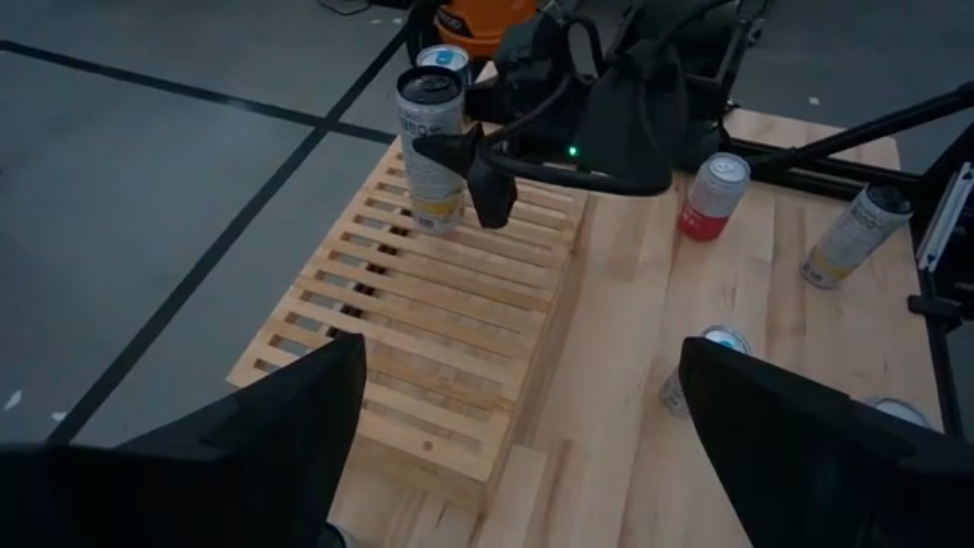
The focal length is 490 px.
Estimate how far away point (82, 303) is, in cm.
164.6
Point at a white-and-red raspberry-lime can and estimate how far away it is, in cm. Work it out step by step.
Location: (722, 181)
Edges: (690, 237), (735, 156)
Span in the image = √((735 − 690)² + (237 − 156)²) = 93 px
Real span ≈ 13.0 cm
Depth = focal length × real span ÷ span in the image = 490 × 13.0 ÷ 93 = 68.5 cm
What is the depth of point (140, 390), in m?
1.469
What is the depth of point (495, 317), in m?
0.476
